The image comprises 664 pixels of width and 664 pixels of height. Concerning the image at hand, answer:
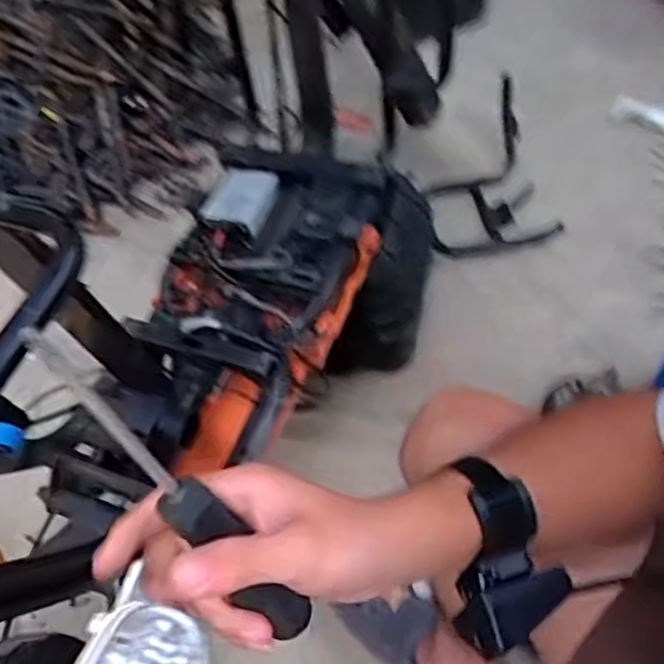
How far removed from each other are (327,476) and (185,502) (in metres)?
0.690

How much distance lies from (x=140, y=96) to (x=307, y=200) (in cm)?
71.1

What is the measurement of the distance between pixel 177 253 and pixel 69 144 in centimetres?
61.8

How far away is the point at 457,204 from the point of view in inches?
49.20

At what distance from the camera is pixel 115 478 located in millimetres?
658

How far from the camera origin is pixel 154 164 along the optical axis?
1.350 metres

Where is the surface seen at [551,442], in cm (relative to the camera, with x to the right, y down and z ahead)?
(14.2, 7.1, 45.0)

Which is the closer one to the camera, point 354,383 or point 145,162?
point 354,383

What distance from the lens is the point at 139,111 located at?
4.563 feet

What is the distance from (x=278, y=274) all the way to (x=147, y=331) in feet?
0.522

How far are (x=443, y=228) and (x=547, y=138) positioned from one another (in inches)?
11.52

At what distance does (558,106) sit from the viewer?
4.589 feet

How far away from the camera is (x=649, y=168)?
132.5 centimetres

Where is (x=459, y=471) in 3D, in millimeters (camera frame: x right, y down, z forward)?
(71, 78, 387)

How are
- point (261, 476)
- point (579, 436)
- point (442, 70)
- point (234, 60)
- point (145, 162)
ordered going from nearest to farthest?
point (261, 476), point (579, 436), point (234, 60), point (145, 162), point (442, 70)

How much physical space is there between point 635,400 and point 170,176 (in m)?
1.083

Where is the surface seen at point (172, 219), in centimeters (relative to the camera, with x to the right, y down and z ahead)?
(-29.9, -21.1, 130.2)

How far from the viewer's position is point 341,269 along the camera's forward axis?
0.836 meters

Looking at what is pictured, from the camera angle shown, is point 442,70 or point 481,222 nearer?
point 481,222

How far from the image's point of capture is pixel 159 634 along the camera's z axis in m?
0.284

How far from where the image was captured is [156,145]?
1.362m

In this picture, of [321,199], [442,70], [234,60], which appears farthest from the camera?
[442,70]

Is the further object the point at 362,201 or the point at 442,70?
the point at 442,70
